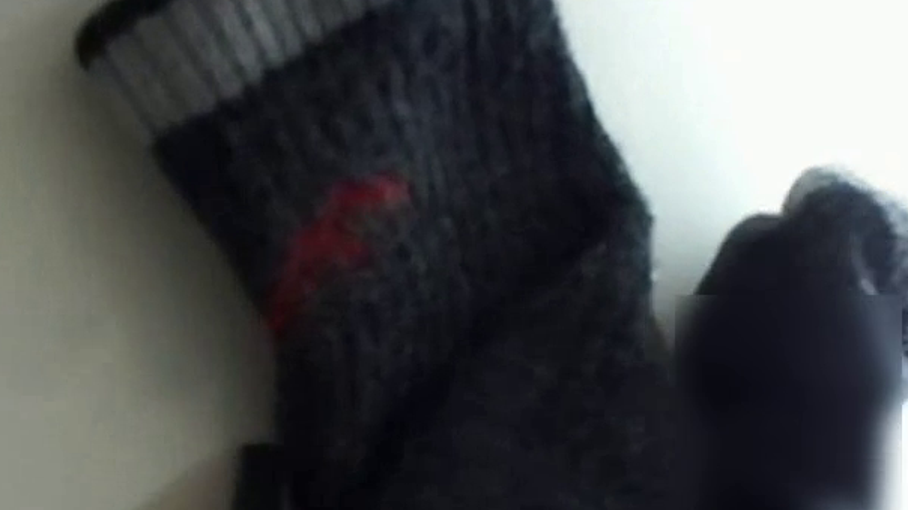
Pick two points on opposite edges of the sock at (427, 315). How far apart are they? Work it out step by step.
Real size ≈ 5.9 cm
Opposite edges: (273, 381), (651, 222)
Size in the image = √((651 - 273)² + (381 - 222)²) = 410 px
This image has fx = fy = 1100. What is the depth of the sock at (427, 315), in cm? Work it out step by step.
Depth = focal length · real size / size in the image = 1100 · 5.9 / 410 = 15.8 cm
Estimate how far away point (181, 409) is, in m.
0.15
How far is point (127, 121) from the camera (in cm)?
13.7
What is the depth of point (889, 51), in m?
0.18
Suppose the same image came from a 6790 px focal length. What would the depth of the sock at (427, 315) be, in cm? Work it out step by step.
Depth = focal length · real size / size in the image = 6790 · 5.9 / 410 = 97.7 cm
